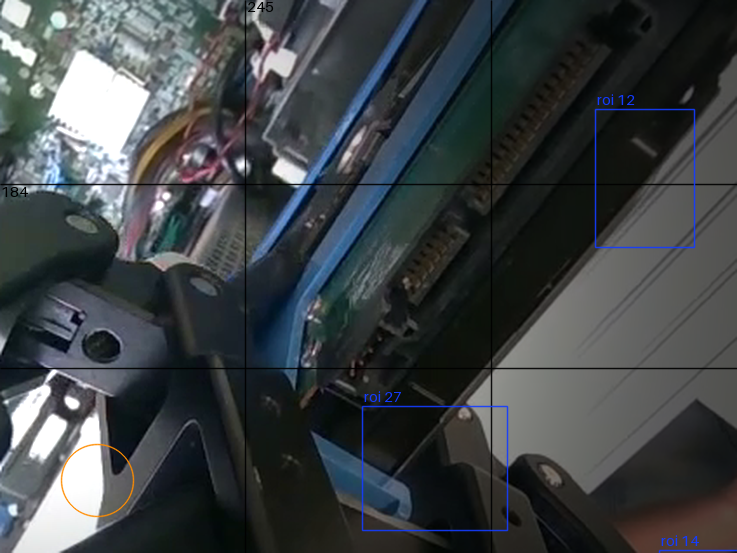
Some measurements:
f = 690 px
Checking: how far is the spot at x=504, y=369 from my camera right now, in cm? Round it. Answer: 52 centimeters
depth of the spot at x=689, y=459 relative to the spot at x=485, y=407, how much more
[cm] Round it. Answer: 37 centimeters
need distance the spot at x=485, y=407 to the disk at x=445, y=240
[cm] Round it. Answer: 44 centimeters
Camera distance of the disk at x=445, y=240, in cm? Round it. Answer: 11 centimeters
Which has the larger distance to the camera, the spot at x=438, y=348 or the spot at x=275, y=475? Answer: the spot at x=438, y=348
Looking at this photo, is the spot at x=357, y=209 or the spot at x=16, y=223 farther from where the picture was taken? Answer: the spot at x=357, y=209
